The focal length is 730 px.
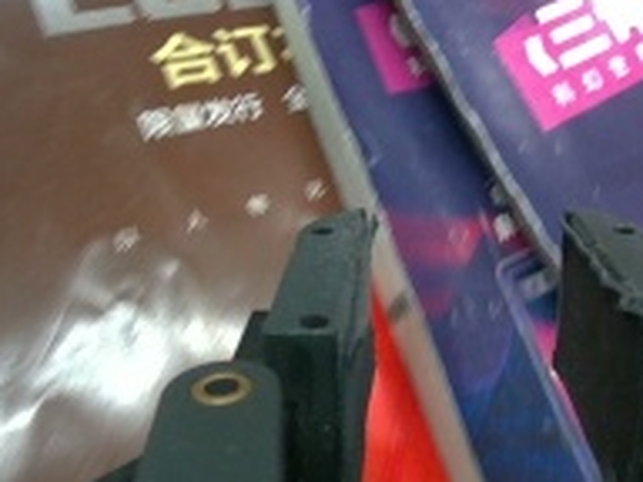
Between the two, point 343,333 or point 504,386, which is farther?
point 504,386

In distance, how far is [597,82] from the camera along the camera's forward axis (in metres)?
0.16

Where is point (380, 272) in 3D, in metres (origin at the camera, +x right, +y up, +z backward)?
(0.012, -0.006, -0.144)

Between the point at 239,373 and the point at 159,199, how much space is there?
0.252 feet

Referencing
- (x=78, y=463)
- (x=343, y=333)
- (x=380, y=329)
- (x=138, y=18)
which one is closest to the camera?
(x=343, y=333)

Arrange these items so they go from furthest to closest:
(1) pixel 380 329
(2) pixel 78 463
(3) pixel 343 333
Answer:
(1) pixel 380 329, (2) pixel 78 463, (3) pixel 343 333

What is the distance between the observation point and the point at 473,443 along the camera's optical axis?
0.13m

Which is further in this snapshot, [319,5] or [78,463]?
[319,5]

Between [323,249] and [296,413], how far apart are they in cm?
2.4

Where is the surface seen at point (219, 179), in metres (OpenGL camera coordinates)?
(-0.020, 0.013, -0.150)

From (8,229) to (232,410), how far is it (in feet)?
0.27

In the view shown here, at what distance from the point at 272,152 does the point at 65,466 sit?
0.234 ft

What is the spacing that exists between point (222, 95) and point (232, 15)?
0.02 meters

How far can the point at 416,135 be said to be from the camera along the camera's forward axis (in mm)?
155

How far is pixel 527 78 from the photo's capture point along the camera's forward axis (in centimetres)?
16.1

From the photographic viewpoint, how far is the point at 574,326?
0.09 metres

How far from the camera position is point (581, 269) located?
0.09 m

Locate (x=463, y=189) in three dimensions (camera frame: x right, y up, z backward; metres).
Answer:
(0.030, 0.011, -0.151)

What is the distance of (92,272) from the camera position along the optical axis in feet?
0.44

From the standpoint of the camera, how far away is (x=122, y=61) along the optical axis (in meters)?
0.16

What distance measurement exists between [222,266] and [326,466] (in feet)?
0.23

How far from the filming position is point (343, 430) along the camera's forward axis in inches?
3.04

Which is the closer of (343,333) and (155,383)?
(343,333)
